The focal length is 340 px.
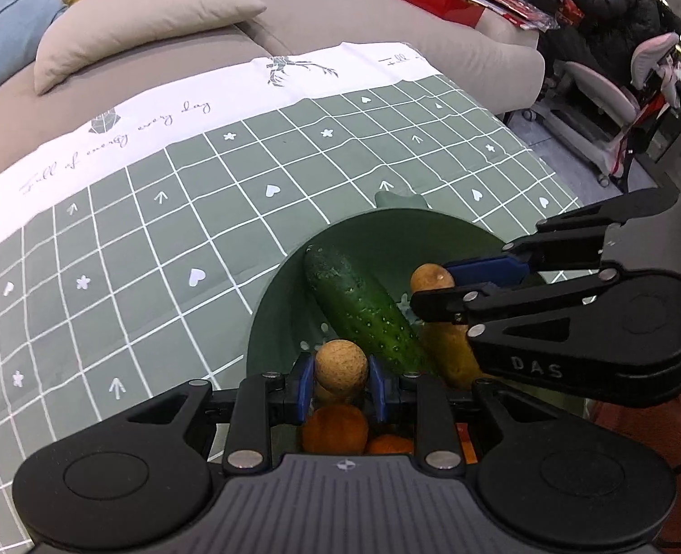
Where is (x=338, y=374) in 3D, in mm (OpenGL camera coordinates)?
(-1, -43, -146)

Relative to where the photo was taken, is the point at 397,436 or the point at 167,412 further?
the point at 397,436

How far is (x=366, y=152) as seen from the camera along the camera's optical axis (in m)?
0.343

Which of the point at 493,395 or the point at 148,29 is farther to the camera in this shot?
the point at 148,29

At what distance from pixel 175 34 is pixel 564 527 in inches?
27.43

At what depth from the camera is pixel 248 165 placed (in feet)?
1.022

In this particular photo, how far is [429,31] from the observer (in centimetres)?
62.6

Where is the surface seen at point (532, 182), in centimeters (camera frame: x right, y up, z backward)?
(24.6, 12.3, -37.2)

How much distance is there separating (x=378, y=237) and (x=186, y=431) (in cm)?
16.0

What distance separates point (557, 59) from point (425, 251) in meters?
1.607

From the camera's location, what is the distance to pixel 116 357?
0.204 meters

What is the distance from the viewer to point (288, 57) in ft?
1.479

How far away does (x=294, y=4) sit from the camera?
1.904ft

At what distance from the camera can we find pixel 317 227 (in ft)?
0.933

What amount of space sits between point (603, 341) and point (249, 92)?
1.463 ft

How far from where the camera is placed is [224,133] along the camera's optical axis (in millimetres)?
334

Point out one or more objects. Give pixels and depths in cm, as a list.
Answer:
- green bowl (271, 313): 16.6 cm
- yellow fruit (447, 349): 19.4 cm
- oranges (334, 428): 16.8 cm

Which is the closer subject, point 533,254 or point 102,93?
point 533,254
